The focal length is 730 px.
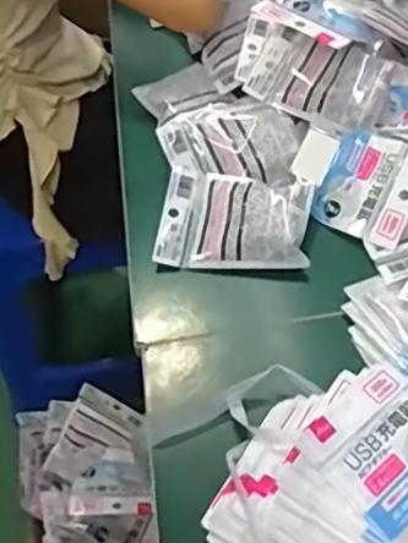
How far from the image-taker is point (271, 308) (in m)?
1.149

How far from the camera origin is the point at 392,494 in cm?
49.3

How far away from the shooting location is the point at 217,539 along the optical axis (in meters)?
0.493

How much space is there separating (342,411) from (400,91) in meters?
0.336

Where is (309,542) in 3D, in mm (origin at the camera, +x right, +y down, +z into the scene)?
(70, 175, 483)

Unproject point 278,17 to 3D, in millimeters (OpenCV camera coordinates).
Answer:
(68, -232, 650)

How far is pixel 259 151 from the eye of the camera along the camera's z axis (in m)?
0.686

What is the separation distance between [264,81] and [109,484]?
48.2cm

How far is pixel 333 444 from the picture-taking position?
0.508 m

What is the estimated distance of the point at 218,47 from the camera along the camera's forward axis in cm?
76.6

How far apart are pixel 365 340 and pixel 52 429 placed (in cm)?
49.6

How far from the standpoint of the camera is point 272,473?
50.4 cm

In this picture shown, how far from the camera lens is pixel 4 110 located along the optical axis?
89.3 cm

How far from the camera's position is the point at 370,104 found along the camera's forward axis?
67.1cm

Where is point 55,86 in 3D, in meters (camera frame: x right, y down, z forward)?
(-0.179, -0.229, 0.914)

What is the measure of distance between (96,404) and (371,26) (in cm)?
55.1

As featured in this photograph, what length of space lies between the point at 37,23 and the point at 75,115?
0.121m
